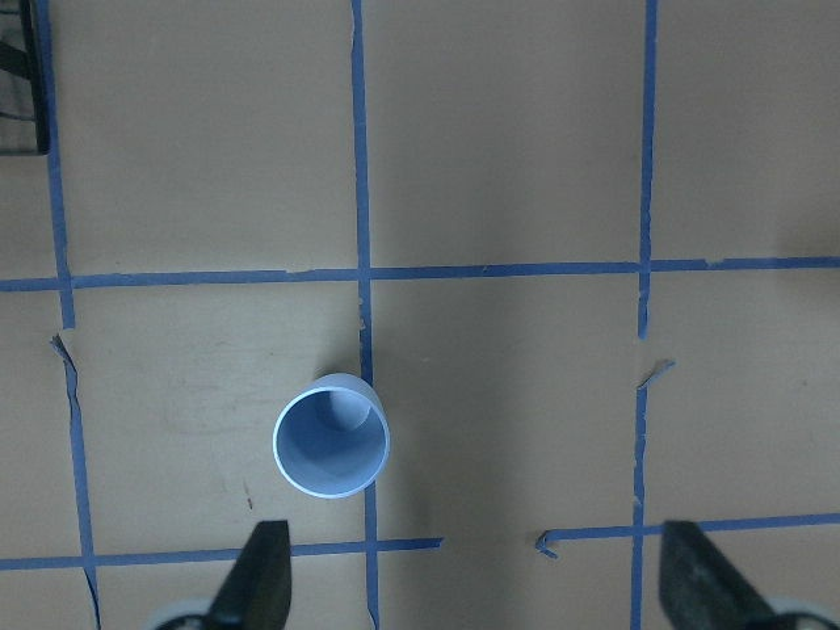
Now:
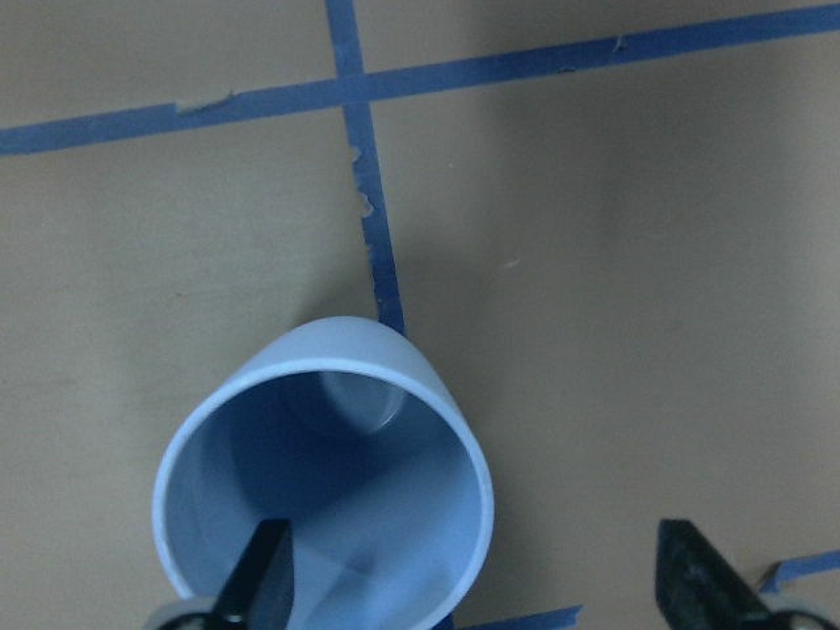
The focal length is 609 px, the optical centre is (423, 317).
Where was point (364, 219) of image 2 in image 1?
[360, 331]
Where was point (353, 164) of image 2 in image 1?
[359, 306]
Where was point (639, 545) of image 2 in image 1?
[476, 508]
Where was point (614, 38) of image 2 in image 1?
[483, 266]
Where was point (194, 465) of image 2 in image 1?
[284, 421]
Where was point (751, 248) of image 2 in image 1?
[540, 366]
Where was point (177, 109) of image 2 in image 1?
[286, 273]
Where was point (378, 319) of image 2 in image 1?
[360, 377]
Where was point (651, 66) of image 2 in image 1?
[498, 280]
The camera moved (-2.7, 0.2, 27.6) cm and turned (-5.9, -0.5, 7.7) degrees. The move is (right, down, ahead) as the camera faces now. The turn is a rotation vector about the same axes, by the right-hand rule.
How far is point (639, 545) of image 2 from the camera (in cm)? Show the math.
Same point in image 1: (476, 508)
Lens distortion: small
With the camera's turn undone = (476, 508) rotated by (5.9, 0.5, -7.7) degrees = (500, 433)
Shift in x = 500 - 639 = -139 px
Pixels from centre = 500 - 423 = 77 px
Depth = (focal length * move right - pixels from centre * move ahead) / shift = (609 * (-2.7) - 77 * 27.6) / (-139) = (-1644.3 - 2125.2) / (-139) = -3769.5 / (-139) = 27.1 cm
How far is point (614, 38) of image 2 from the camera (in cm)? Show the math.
Same point in image 1: (483, 266)
Lens distortion: small
With the camera's turn undone = (483, 266) rotated by (5.9, 0.5, -7.7) degrees = (478, 194)
Shift in y = 194 - 38 = 156 px
Pixels from centre = 194 - 317 = -123 px
Depth = (focal length * move down - pixels from centre * move ahead) / shift = (609 * 0.2 - (-123) * 27.6) / 156 = (121.8 - (-3394.8)) / 156 = 3516.6 / 156 = 22.5 cm
